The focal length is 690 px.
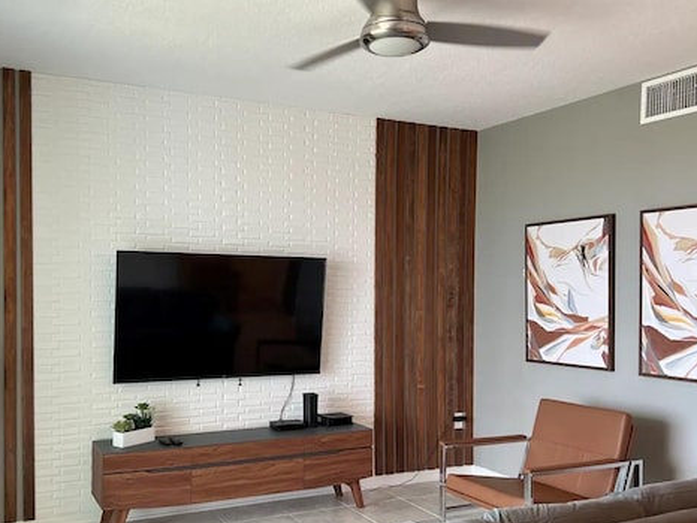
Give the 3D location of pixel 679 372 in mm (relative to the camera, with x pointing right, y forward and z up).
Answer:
(1932, 4133, -656)

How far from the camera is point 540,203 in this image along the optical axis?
5.21m

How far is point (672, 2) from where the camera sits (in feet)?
10.7

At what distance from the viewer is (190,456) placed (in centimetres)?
411

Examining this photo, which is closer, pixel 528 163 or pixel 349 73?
pixel 349 73

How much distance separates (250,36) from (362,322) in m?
2.40

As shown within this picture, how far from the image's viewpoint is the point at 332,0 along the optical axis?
319cm

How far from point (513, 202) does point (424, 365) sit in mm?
1449

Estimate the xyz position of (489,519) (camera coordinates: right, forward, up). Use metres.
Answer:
(0.40, 1.94, -0.73)

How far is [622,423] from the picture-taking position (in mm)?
4008

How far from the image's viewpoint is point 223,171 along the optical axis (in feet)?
15.6

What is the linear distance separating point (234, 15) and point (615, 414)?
3.04 m

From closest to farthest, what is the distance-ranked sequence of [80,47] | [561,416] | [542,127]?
1. [80,47]
2. [561,416]
3. [542,127]

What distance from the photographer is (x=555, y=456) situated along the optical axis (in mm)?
4319

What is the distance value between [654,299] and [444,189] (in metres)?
1.91

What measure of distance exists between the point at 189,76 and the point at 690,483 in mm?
3434

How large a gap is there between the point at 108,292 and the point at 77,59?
1.42m

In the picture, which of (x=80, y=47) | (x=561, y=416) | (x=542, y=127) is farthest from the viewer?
(x=542, y=127)

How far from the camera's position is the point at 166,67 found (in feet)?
13.4

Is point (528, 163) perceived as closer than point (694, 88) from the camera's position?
No

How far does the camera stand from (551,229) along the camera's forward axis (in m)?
5.07

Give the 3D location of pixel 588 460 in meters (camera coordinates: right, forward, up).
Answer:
(1.39, 4.04, -1.16)

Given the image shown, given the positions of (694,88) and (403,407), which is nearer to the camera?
(694,88)
